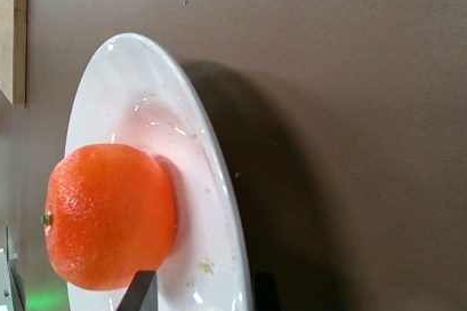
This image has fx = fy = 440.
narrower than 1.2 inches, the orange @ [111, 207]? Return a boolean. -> false
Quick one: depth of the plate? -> 8.9 inches
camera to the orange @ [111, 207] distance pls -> 7.5 inches
